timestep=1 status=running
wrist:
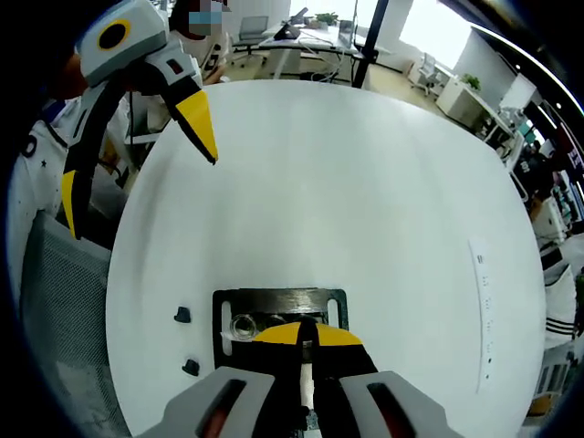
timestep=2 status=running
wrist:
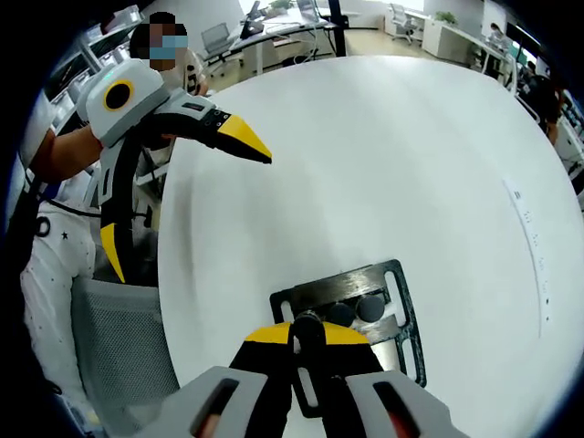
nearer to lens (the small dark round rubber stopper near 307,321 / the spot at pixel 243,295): The small dark round rubber stopper near 307,321.
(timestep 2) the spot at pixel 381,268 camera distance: 0.146 m.
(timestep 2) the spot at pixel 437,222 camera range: 0.189 m.
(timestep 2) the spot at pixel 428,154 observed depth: 0.218 m.
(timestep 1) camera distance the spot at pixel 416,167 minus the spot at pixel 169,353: 0.156 m.
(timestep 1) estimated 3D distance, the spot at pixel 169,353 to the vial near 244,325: 0.122 m.
